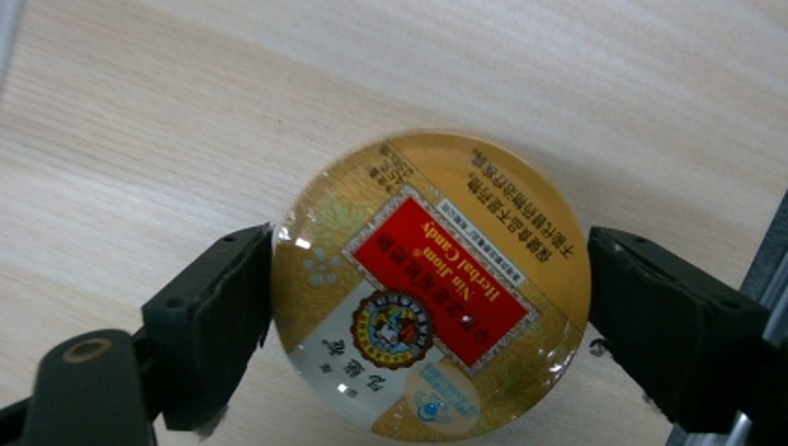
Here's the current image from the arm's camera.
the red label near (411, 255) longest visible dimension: 4 centimetres
